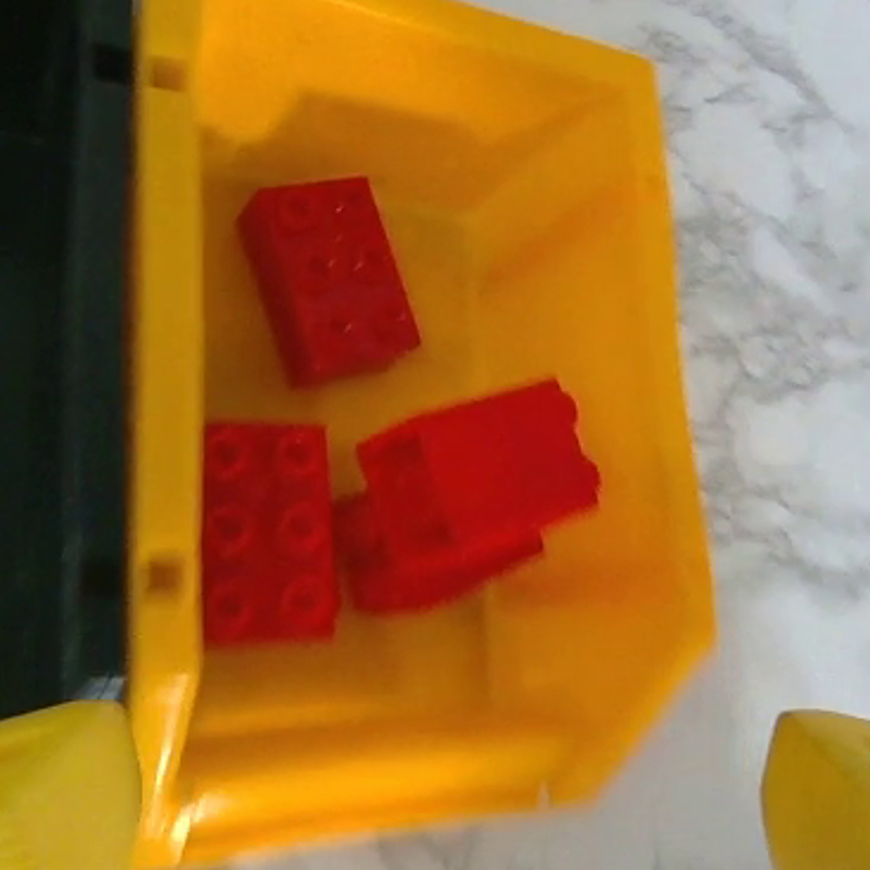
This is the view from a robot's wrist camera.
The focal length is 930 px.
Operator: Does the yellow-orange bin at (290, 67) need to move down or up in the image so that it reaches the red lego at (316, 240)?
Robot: down
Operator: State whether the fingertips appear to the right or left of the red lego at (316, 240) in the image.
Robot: right
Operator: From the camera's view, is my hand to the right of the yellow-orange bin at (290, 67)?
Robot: yes
